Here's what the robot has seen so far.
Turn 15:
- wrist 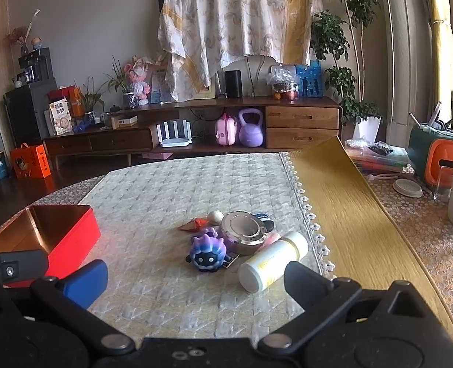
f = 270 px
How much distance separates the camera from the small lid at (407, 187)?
Relative to the camera, the small lid at (407, 187) sits at a depth of 58.3cm.
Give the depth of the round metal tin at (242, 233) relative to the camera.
The camera is separated from the round metal tin at (242, 233) by 42.1cm.
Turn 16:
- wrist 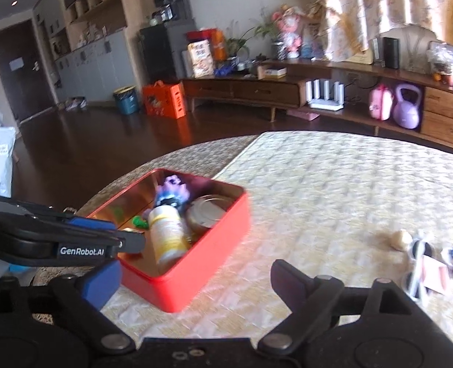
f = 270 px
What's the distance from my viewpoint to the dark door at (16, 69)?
Seen from the camera, the dark door at (16, 69) lies at a depth of 366.7cm.
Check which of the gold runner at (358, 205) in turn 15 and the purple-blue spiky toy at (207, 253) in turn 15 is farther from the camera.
Out of the gold runner at (358, 205) in turn 15 and the purple-blue spiky toy at (207, 253) in turn 15, the one further from the camera is the gold runner.
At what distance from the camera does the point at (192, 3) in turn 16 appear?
The depth of the point at (192, 3) in turn 16 is 223.9cm.
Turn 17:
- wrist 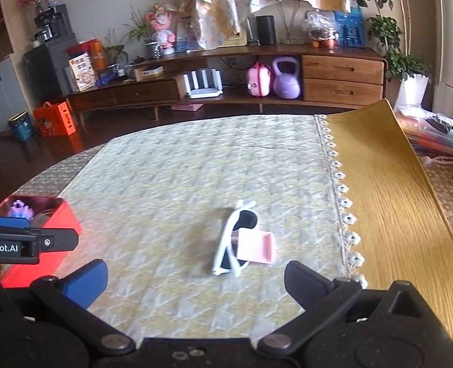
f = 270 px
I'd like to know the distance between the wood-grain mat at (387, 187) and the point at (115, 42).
The 3D distance between the wood-grain mat at (387, 187) and the point at (115, 42) comes to 240.4cm.
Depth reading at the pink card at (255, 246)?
The pink card at (255, 246) sits 32.8cm from the camera.
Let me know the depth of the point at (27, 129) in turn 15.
The estimated depth of the point at (27, 129) in turn 15 from the camera is 215.1cm.
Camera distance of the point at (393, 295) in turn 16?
The z-distance from the camera to the point at (393, 295) in turn 16 is 7.5cm.
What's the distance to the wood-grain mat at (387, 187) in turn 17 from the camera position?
The scene depth at the wood-grain mat at (387, 187) in turn 17 is 39.8cm.
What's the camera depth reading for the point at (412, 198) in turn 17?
The point at (412, 198) in turn 17 is at a depth of 37.0cm.
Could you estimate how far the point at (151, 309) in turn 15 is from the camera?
The distance from the camera to the point at (151, 309) in turn 15 is 32.4cm.
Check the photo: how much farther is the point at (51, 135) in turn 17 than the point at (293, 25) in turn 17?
The point at (51, 135) in turn 17 sits deeper in the scene than the point at (293, 25) in turn 17, by 61.1cm.
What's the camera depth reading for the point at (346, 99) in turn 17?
Looking through the camera, the point at (346, 99) in turn 17 is about 151.0cm away.
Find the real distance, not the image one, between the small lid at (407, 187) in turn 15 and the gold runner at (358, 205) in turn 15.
The small lid at (407, 187) in turn 15 and the gold runner at (358, 205) in turn 15 are 18.8cm apart.
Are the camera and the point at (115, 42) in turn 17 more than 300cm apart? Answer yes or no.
no
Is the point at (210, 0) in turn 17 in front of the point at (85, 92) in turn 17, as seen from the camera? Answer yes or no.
yes
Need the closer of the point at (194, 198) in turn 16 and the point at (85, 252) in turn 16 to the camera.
Comparing the point at (194, 198) in turn 16 and the point at (85, 252) in turn 16, the smaller distance from the camera belongs to the point at (85, 252) in turn 16.
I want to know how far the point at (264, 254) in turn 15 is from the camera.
Seen from the camera, the point at (264, 254) in turn 15 lies at a depth of 35.5cm.
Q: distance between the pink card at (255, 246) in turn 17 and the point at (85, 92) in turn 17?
A straight line from the pink card at (255, 246) in turn 17 to the point at (85, 92) in turn 17 would be 228.2cm long.
